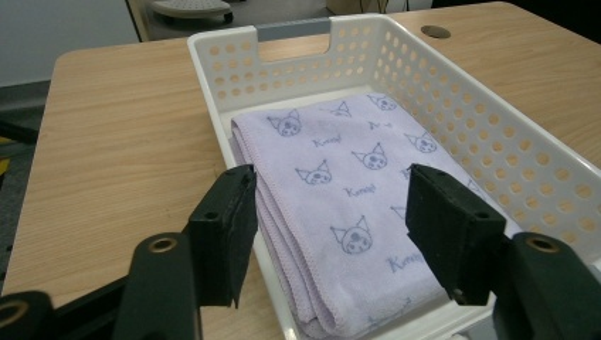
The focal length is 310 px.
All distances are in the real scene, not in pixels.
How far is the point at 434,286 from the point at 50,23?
4.684ft

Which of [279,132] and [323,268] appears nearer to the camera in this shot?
[323,268]

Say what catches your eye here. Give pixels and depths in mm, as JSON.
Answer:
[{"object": "basket", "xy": [454, 92], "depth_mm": 266}, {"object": "towel", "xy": [347, 190], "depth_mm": 236}]

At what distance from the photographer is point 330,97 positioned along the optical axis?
35.8cm

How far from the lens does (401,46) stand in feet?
1.021

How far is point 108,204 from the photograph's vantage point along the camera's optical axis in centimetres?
24.8

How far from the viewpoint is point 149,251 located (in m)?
0.063

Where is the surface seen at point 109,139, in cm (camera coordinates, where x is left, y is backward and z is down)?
(18.6, -29.8, -3.0)

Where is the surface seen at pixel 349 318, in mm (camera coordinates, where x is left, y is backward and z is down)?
(-28, -177, 85)

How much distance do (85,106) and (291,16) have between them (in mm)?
1796

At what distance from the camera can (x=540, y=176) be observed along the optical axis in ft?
0.699

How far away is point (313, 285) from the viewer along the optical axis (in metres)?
0.186

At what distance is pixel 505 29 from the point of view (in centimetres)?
53.1

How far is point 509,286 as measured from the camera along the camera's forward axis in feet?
0.211

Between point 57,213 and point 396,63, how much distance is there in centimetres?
33.9

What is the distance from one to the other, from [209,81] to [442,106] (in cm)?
22.3

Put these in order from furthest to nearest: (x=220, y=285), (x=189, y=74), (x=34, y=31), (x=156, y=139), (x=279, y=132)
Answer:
(x=34, y=31), (x=189, y=74), (x=156, y=139), (x=279, y=132), (x=220, y=285)

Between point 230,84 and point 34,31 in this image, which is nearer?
point 230,84
